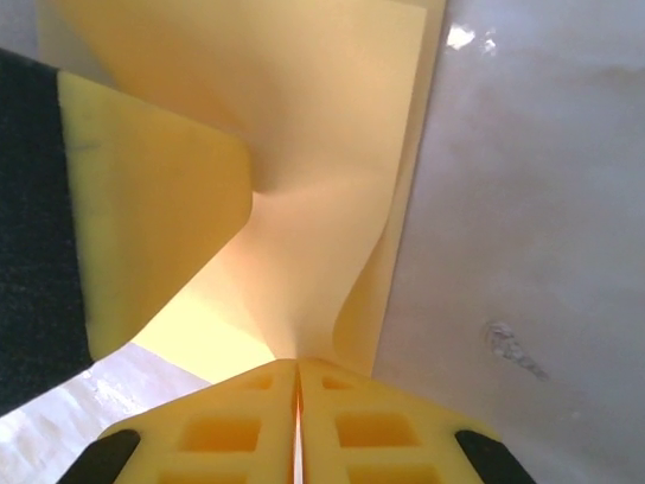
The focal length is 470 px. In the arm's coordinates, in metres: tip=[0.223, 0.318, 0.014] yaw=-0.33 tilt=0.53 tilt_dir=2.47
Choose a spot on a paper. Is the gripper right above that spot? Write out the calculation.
Paper: at (319, 91)
Going straight down, the gripper lands at: (315, 362)
Gap right in the picture ≈ 0.001 m
Gap up in the picture ≈ 0.056 m
Picture right, in the arm's axes = (cos(yaw), sin(yaw)) = (cos(-0.33), sin(-0.33)) = (0.946, -0.324)
Picture up, in the arm's axes = (-sin(yaw), cos(yaw)) = (0.324, 0.946)
Move = gap right · picture right + gap up · picture up = 0.001 · (0.946, -0.324) + 0.056 · (0.324, 0.946) = (0.019, 0.053) m
Goal = tip + move = (0.223, 0.318) + (0.019, 0.053) = (0.242, 0.371) m
Distance to move = √(0.019² + 0.053²) = 0.056 m
Lined up (within 0.02 m)? 0.056 ≥ 0.02, so no
